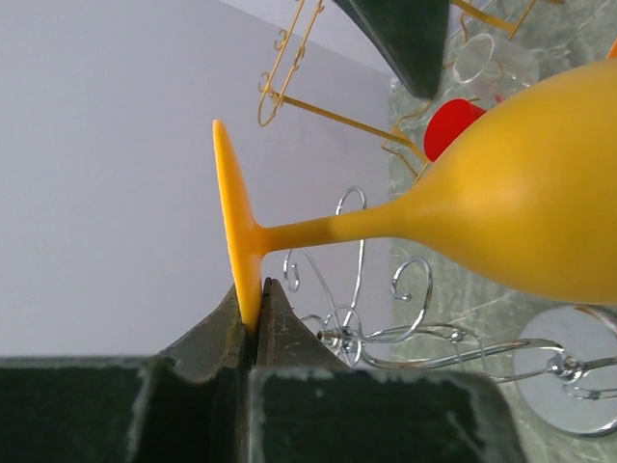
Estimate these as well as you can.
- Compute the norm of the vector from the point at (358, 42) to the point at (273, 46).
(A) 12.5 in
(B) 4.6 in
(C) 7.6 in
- (C)
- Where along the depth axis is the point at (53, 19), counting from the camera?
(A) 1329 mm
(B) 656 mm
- (B)
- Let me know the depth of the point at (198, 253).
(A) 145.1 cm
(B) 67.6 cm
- (B)
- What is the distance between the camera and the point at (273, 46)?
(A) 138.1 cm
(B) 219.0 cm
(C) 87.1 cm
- (C)
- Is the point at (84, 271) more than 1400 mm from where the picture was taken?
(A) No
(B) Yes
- (A)
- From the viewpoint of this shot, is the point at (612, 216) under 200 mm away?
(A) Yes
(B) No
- (A)
